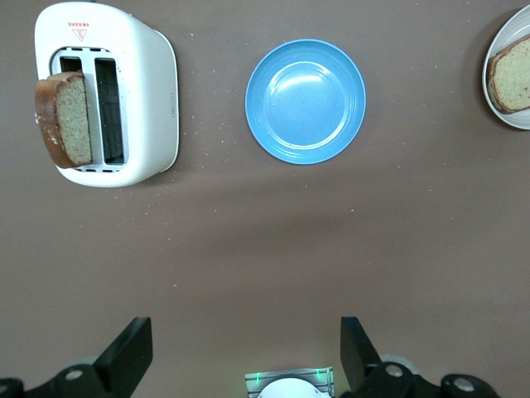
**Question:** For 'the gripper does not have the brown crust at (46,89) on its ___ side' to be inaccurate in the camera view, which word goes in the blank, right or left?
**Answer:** left

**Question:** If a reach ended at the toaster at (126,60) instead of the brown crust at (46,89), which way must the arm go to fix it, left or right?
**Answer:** left

